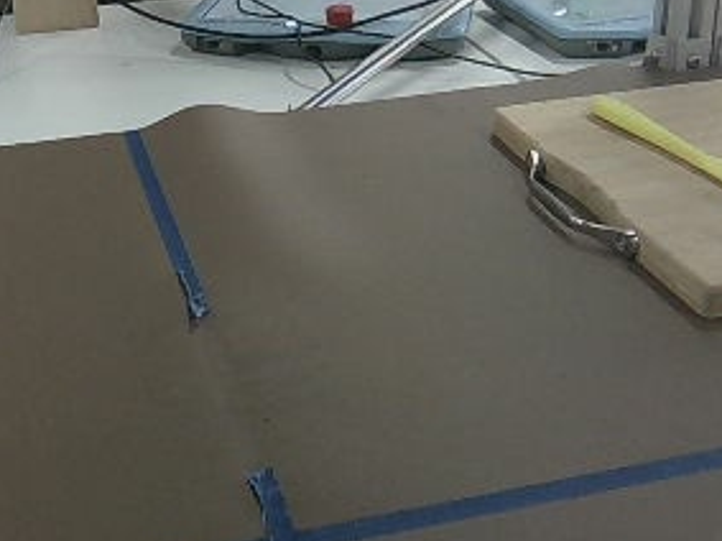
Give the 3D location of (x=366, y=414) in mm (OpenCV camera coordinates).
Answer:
(2, 56, 476)

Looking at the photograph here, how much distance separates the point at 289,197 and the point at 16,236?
0.15m

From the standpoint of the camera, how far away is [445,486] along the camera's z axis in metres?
0.44

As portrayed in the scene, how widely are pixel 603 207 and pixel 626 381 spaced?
14.1 centimetres

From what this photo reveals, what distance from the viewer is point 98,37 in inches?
50.04

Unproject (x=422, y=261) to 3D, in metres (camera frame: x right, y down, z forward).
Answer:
(0.030, -0.005, 0.589)

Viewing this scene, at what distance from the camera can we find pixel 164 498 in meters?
0.43

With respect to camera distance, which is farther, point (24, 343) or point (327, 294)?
point (327, 294)

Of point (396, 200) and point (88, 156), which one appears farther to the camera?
point (88, 156)

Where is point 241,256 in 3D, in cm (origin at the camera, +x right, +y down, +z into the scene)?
(-6.0, -0.7, 59.5)

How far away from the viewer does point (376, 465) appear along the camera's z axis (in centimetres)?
44.9

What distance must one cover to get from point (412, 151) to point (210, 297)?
200 millimetres

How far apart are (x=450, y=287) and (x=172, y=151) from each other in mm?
225

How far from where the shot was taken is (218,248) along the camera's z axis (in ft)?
1.97

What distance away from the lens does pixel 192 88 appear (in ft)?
3.66

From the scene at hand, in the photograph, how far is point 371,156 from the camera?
2.316 feet

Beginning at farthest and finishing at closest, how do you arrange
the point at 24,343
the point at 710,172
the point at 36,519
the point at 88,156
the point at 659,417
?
the point at 88,156, the point at 710,172, the point at 24,343, the point at 659,417, the point at 36,519

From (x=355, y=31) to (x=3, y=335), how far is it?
2.313 ft

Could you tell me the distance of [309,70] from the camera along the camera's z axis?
3.794 ft

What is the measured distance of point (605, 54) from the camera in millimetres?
1179

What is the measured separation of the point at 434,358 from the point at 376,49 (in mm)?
698

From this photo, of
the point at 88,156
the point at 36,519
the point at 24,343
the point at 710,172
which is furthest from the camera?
the point at 88,156

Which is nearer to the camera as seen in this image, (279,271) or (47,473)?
(47,473)
